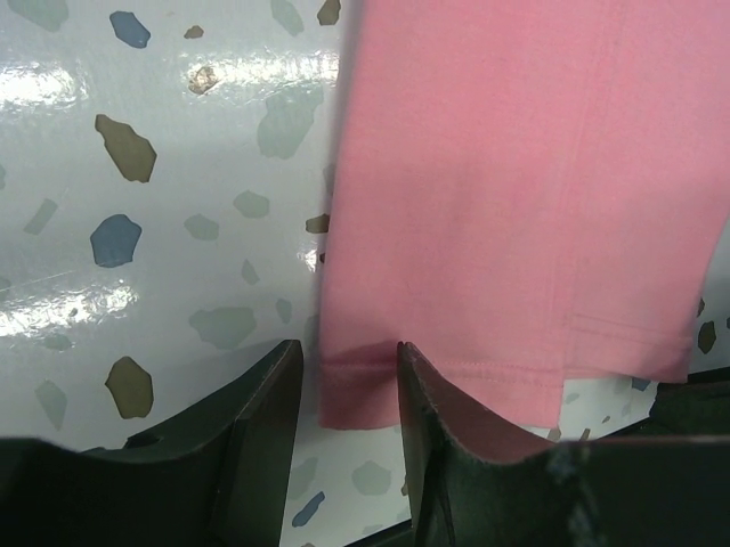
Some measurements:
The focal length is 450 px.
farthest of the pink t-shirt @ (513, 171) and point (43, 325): pink t-shirt @ (513, 171)
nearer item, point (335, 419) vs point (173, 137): point (173, 137)
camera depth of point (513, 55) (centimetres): 16
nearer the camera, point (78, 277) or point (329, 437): point (78, 277)
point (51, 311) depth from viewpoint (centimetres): 12
